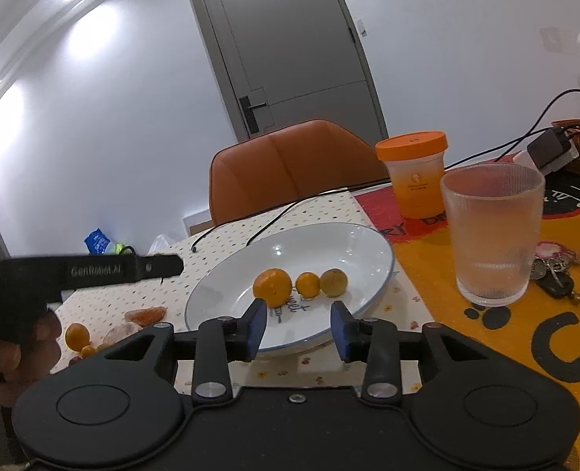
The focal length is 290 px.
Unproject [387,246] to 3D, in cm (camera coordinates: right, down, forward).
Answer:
(8.9, 1.0, 25.7)

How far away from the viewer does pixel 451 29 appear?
640 millimetres

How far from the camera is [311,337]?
0.183 m

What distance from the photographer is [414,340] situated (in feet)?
0.279

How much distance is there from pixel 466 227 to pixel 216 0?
194.3cm

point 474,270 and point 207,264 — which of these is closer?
point 474,270

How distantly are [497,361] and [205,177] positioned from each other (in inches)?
73.12

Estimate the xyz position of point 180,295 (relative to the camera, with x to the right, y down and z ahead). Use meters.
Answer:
(-0.155, 0.085, 0.387)

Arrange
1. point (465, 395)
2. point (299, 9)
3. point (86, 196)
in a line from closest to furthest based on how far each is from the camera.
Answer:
1. point (465, 395)
2. point (299, 9)
3. point (86, 196)

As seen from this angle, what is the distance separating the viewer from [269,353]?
0.192 m

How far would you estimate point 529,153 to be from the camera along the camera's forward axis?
324 mm

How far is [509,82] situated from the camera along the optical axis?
51.8 centimetres

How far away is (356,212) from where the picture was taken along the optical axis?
45.2 cm

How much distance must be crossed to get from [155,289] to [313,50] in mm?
1625

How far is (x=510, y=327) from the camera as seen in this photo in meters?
0.166

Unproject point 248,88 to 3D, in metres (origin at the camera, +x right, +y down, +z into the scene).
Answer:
(-0.247, -0.868, 1.569)

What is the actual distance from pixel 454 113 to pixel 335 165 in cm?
54.6

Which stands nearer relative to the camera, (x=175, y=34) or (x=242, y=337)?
(x=242, y=337)

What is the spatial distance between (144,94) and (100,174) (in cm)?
64.2

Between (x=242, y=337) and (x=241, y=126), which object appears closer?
(x=242, y=337)

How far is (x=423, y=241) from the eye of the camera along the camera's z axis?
12.72 inches

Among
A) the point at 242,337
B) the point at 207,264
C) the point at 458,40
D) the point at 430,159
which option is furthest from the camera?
the point at 458,40

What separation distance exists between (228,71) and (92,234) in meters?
1.432
